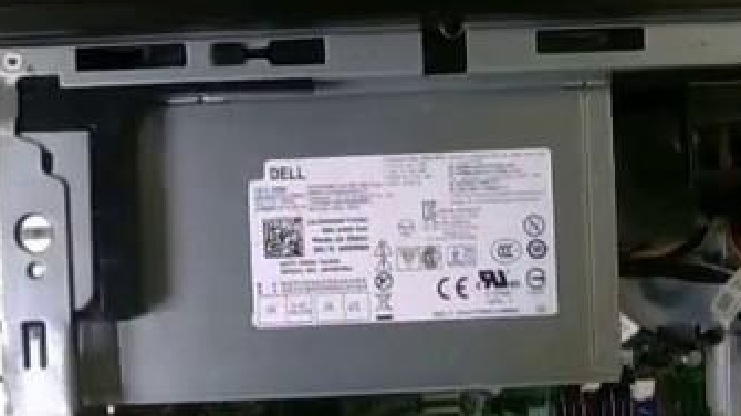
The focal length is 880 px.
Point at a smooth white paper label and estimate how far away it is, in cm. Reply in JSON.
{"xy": [421, 235], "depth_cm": 22.4}
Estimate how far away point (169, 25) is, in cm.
21.1
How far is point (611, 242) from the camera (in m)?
0.225
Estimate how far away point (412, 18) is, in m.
0.212
